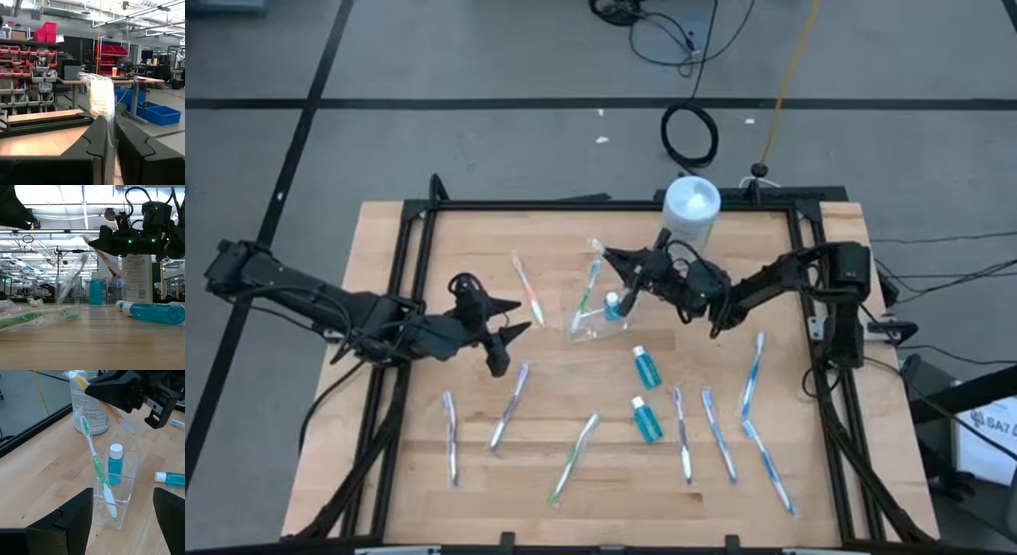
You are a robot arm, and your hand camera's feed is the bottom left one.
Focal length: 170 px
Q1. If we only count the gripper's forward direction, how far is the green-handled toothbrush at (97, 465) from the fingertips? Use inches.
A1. 6.0 in

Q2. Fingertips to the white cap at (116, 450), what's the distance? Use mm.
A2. 191 mm

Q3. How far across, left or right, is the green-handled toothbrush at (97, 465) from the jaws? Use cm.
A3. Left: 2.6 cm

